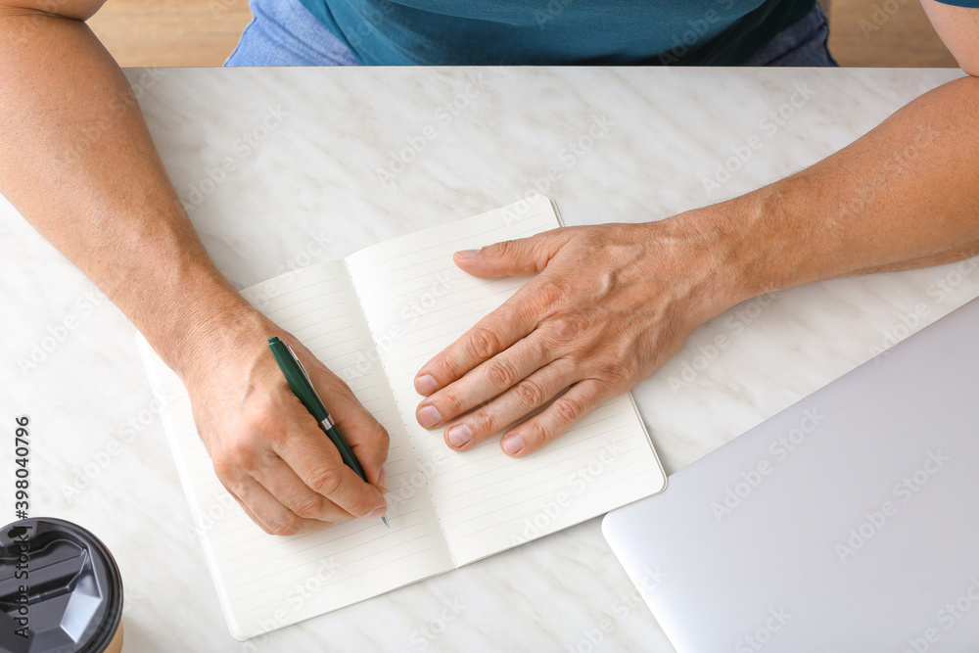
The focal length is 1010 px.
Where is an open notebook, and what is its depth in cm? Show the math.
Location: (425, 474)
Endpoints: (209, 564), (558, 223)
Apparent size = sqrt((558 - 209)^2 + (564 - 223)^2) = 488 px
True size: about 30.3 cm
Distance = focal length * true size / apparent size = 1010 * 30.3 / 488 = 62.7 cm
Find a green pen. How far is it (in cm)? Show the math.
Location: (313, 402)
Endpoints: (272, 338), (390, 526)
Apparent size = sqrt((390 - 272)^2 + (526 - 338)^2) = 222 px
True size: about 13.1 cm
Distance = focal length * true size / apparent size = 1010 * 13.1 / 222 = 59.6 cm
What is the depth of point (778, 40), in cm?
81.8
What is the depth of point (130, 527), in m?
0.61
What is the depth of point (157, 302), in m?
0.64
